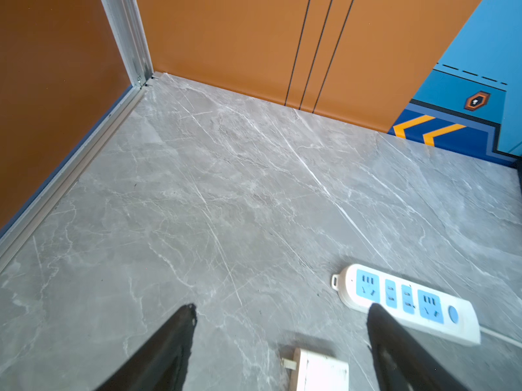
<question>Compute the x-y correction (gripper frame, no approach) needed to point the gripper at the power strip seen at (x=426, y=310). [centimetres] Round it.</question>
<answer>Right 19 centimetres, then down 18 centimetres</answer>
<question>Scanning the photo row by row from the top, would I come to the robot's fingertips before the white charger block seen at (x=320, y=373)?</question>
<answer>Yes</answer>
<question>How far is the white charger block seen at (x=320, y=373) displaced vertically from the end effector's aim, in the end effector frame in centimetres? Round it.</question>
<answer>Down 18 centimetres</answer>
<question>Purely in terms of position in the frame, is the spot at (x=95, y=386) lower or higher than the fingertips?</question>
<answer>Lower</answer>
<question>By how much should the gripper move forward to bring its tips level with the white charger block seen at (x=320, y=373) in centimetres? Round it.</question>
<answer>6 centimetres</answer>
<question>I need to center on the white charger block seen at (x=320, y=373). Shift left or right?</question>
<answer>Right</answer>
